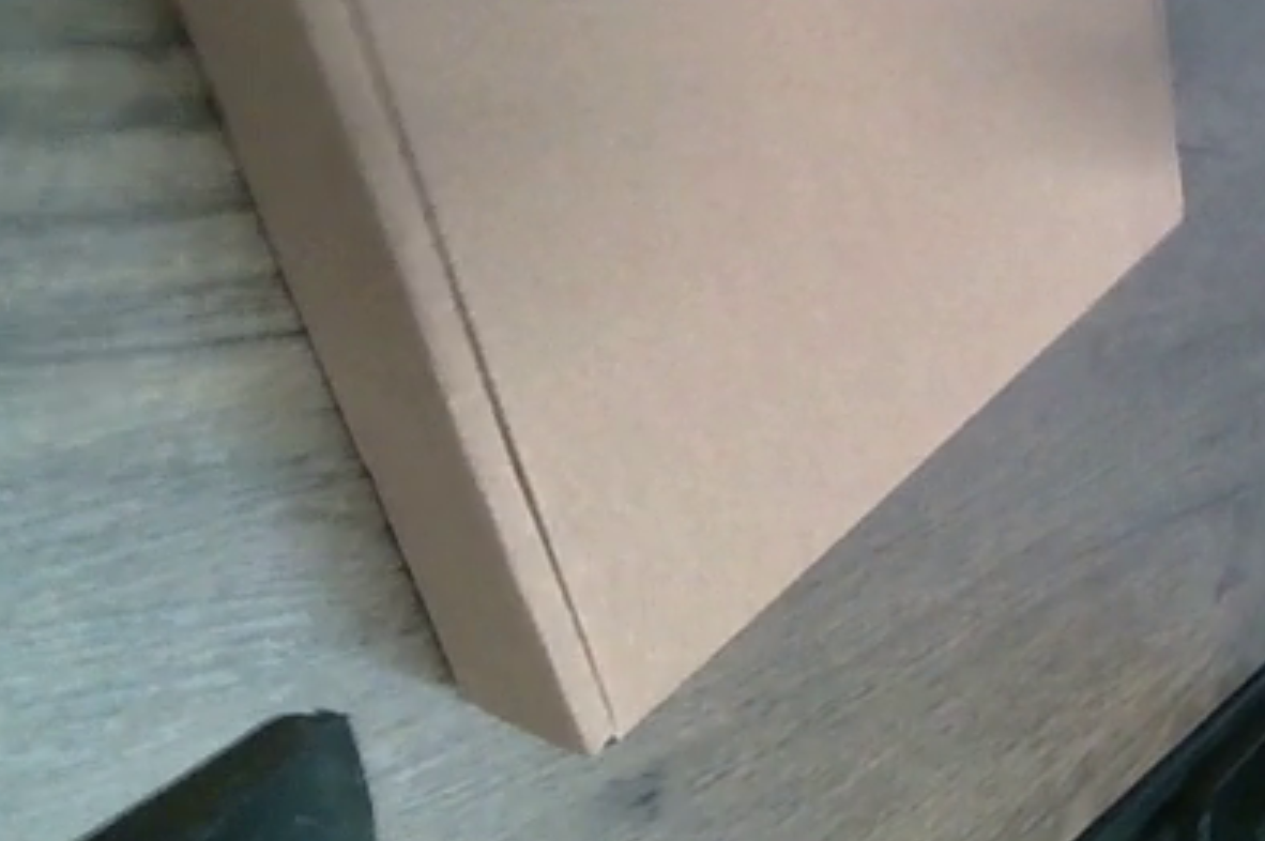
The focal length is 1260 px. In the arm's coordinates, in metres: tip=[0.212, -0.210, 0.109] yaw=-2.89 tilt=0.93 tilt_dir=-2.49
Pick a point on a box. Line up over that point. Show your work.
Box: at (675, 36)
Where the gripper would land: (207, 544)
Offset right in the picture ~ 0.052 m
Offset up in the picture ~ 0.064 m
Picture right, in the arm's axes = (cos(yaw), sin(yaw)) = (cos(-2.89), sin(-2.89)) = (-0.969, -0.249)
Picture up, in the arm's axes = (-sin(yaw), cos(yaw)) = (0.249, -0.969)
Move = offset right * picture right + offset up * picture up = 0.052 * (-0.969, -0.249) + 0.064 * (0.249, -0.969) = (-0.034, -0.075) m
Goal = tip + move = (0.212, -0.210) + (-0.034, -0.075) = (0.178, -0.285) m
Distance to move = sqrt((-0.034)**2 + (-0.075)**2) = 0.082 m
Already lined up (within 0.02 m)? 0.082 >= 0.02, so no
